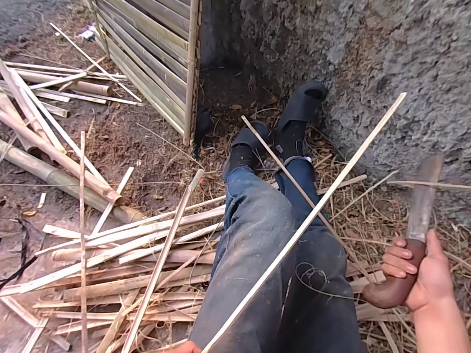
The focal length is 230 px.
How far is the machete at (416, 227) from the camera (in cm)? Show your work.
Edges: (443, 153), (374, 305)
Actual size: about 34.2 cm
Apparent size = sqrt((443 - 374)^2 + (305 - 153)^2) = 167 px
Distance = focal length * actual size / apparent size = 230 * 34.2 / 167 = 47.1 cm
